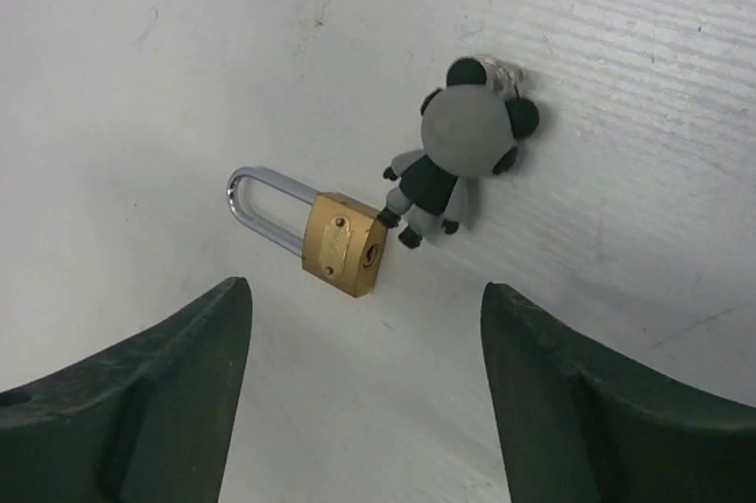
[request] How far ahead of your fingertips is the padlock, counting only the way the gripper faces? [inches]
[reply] The padlock is 1.6in ahead.
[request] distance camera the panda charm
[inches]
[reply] The depth is 6.2in.
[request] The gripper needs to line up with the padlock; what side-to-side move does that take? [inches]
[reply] Something like 0.4in to the left.
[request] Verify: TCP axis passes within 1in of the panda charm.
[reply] no
